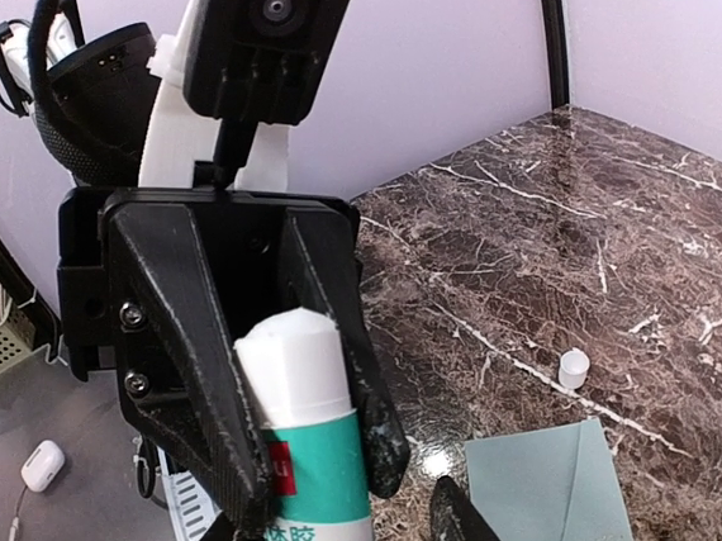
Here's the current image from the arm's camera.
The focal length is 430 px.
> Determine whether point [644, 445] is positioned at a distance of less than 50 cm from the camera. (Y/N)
Y
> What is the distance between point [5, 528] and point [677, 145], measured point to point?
About 105.1 cm
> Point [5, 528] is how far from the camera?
About 29.9 cm
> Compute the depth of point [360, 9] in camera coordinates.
About 54.6 cm
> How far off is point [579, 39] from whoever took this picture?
About 67.5 cm
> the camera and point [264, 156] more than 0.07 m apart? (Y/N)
Y
